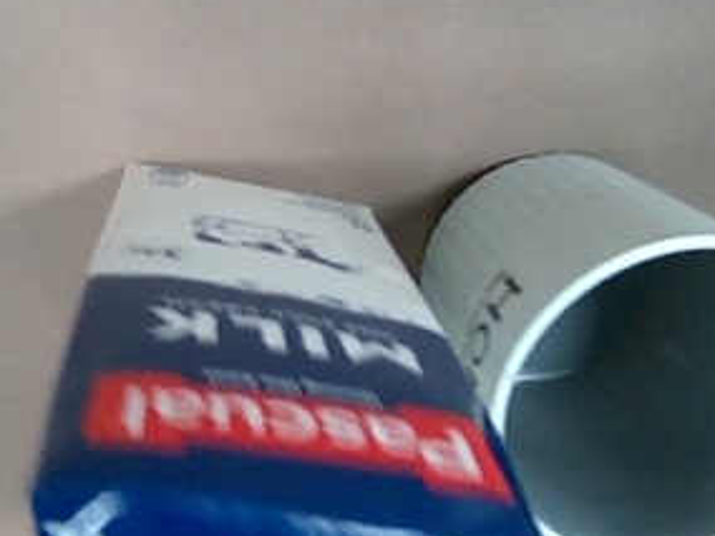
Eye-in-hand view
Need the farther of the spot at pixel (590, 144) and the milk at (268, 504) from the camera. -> Seen from the camera, of the spot at pixel (590, 144) and the milk at (268, 504) the further one is the spot at pixel (590, 144).
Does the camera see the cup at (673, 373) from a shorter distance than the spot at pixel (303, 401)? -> No
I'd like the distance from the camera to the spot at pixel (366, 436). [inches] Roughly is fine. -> The spot at pixel (366, 436) has a depth from the camera of 5 in.
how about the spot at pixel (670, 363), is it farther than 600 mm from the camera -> No
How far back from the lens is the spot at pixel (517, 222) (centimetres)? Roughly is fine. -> The camera sees the spot at pixel (517, 222) at a depth of 26 cm.
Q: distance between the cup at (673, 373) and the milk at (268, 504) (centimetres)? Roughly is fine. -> A string stretched from the cup at (673, 373) to the milk at (268, 504) would measure 21 cm.
